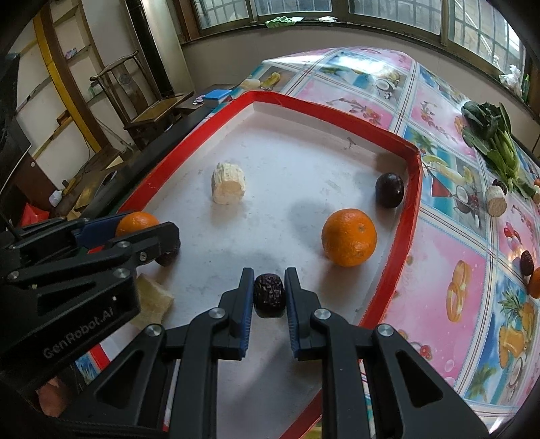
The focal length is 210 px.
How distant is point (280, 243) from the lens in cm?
14.0

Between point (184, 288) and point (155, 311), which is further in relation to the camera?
point (184, 288)

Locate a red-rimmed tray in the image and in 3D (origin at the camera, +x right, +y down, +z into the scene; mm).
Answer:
(410,188), at (113, -27, 135)

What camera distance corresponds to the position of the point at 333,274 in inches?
4.91

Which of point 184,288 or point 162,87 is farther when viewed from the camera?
point 162,87

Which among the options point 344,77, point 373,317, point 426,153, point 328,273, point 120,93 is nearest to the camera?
point 373,317

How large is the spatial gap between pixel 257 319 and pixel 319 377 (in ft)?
0.174

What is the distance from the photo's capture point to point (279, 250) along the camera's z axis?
0.450 ft

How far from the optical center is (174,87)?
1.261 metres

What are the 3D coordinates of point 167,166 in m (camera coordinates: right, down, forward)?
(-0.090, -0.050, 0.167)

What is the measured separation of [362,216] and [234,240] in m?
0.087

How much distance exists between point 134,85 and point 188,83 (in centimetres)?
49.8

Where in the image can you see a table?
(438, 111)

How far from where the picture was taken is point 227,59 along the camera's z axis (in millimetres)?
1154

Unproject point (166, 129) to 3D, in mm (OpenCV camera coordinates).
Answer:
(-622, -574, 1084)

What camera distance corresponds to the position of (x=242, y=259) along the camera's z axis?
0.137m

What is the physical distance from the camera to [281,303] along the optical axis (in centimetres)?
10.5

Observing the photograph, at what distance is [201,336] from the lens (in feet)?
0.208

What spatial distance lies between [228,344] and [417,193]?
0.147 metres
